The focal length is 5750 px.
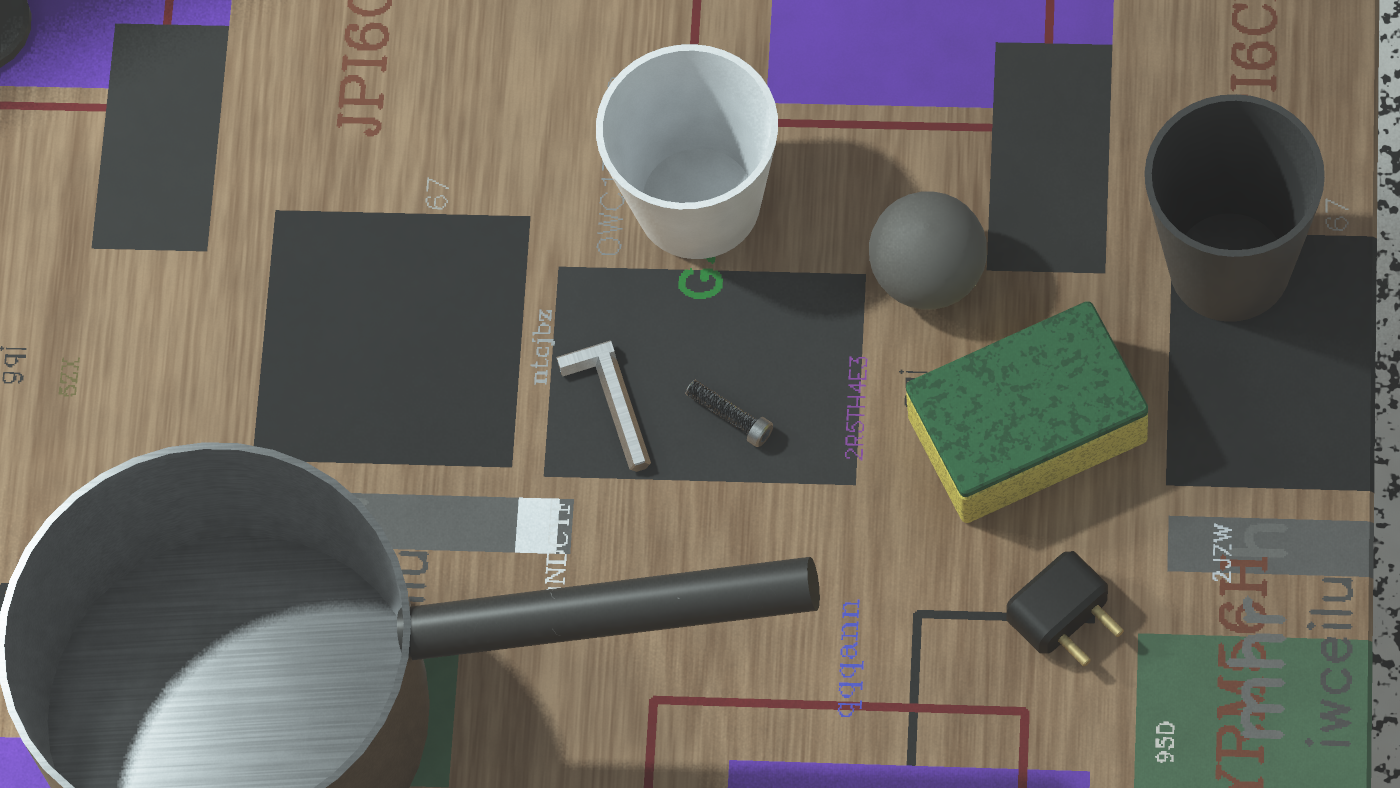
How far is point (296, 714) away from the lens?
2.425 m

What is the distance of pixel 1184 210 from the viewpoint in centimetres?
247.0

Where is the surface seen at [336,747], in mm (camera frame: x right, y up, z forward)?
(-153, -149, 2418)

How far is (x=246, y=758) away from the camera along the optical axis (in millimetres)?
2419

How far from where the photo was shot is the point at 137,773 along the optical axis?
7.937 feet

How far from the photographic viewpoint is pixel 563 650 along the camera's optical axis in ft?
7.982

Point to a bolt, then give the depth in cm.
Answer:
(731, 413), 246.1 cm

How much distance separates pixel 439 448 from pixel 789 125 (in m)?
0.213

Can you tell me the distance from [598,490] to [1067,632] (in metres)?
0.212

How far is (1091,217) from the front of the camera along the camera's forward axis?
249.6 cm

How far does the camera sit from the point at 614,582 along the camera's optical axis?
7.642 feet

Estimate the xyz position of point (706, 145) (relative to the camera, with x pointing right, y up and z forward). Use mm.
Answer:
(3, 109, 2514)

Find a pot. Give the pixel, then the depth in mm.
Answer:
(274, 628), 2441 mm

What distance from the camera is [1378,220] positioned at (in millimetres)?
3388

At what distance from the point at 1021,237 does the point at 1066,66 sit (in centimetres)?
8.5

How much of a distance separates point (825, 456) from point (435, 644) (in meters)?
0.215
